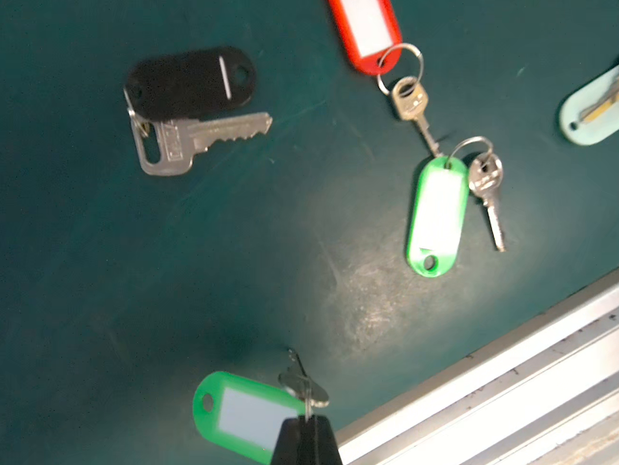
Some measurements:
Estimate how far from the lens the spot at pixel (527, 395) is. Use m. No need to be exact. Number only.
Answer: 0.16
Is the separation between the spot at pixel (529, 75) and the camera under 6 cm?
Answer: no
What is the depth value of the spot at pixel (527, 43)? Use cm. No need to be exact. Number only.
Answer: 14
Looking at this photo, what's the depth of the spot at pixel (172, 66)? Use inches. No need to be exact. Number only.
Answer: 5
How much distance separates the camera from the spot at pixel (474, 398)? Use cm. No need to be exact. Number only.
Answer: 15
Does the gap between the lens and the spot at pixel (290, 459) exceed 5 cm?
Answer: yes
